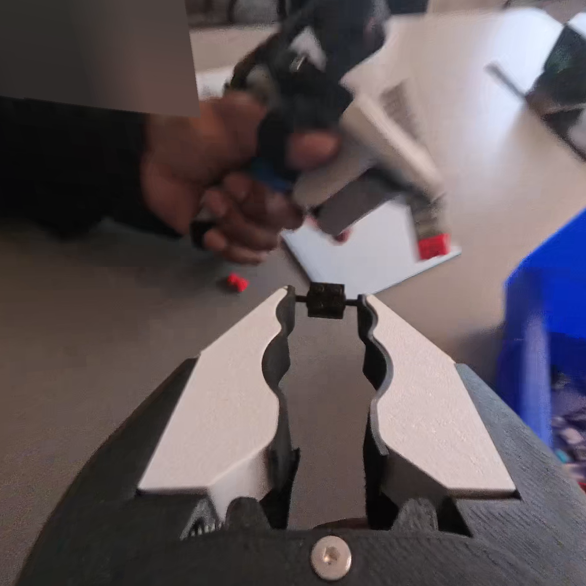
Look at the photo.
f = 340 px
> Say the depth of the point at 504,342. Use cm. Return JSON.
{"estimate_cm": 19.9}
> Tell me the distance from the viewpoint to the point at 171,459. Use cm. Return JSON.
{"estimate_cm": 6.8}
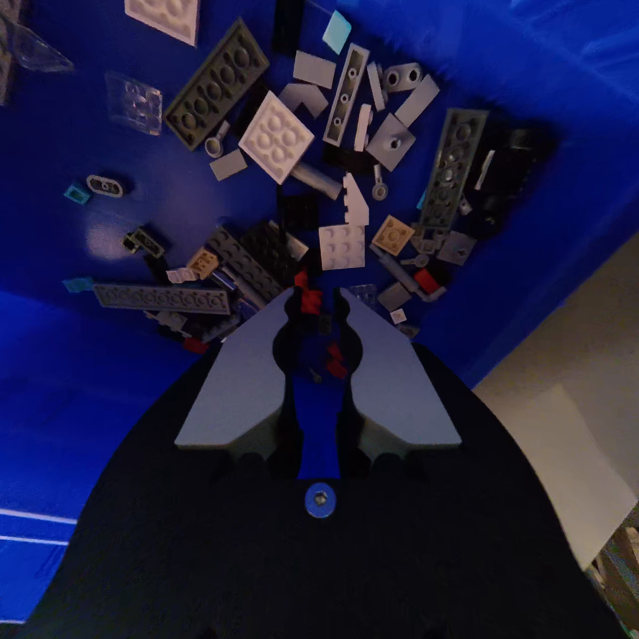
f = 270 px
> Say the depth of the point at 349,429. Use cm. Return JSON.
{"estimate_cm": 7.5}
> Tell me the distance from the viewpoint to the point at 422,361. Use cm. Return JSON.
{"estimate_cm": 8.7}
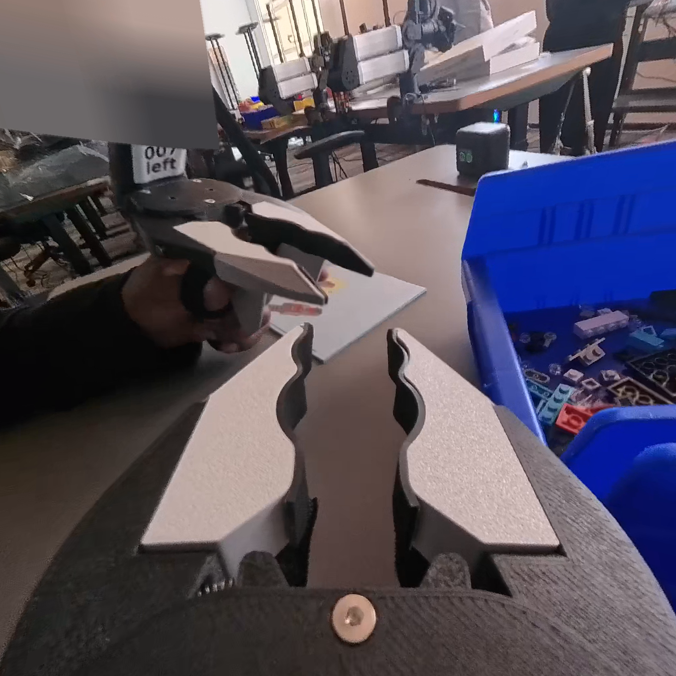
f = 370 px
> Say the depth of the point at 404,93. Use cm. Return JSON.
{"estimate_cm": 129.7}
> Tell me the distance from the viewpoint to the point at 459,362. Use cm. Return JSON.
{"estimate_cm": 25.9}
